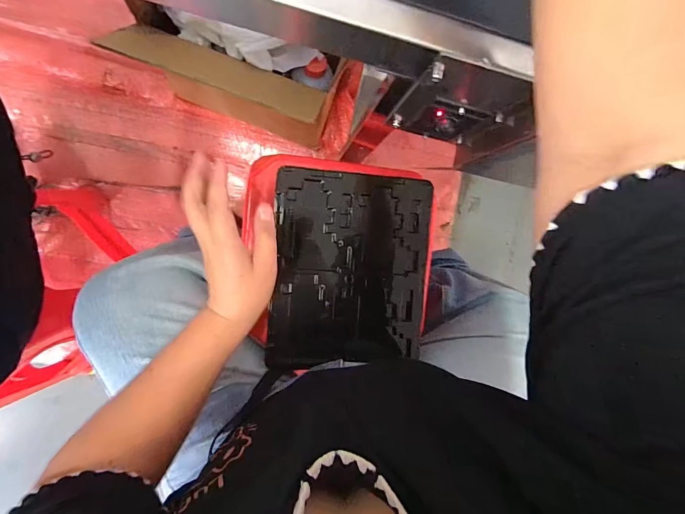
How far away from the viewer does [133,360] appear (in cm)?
41.0

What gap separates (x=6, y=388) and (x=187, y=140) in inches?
27.60

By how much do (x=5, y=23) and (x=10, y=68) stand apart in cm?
9.8

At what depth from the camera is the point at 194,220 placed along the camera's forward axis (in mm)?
306

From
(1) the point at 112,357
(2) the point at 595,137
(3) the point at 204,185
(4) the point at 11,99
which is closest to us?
(2) the point at 595,137

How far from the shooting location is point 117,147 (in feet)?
3.019

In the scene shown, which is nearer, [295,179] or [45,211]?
[295,179]

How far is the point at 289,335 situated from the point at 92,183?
0.797 metres

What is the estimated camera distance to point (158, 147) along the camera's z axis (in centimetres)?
92.6

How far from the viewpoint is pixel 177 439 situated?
310 mm

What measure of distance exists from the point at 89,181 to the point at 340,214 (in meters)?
0.810

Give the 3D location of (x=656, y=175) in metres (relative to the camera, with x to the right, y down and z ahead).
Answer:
(0.140, -0.036, 0.154)

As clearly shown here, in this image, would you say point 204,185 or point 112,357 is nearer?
point 204,185

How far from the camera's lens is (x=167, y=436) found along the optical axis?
294mm

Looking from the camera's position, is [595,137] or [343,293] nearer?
[595,137]

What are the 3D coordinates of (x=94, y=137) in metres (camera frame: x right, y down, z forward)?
(-0.653, -0.313, 0.908)

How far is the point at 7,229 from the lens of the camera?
1.533 ft

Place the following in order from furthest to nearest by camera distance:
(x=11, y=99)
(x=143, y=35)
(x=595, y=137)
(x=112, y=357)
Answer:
(x=11, y=99) → (x=143, y=35) → (x=112, y=357) → (x=595, y=137)

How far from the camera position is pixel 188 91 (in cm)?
85.7

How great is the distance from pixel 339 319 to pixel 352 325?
0.068 feet

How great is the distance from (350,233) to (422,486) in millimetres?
314

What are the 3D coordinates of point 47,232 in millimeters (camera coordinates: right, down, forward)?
(-754, -63, 881)

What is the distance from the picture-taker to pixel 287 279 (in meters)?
0.477
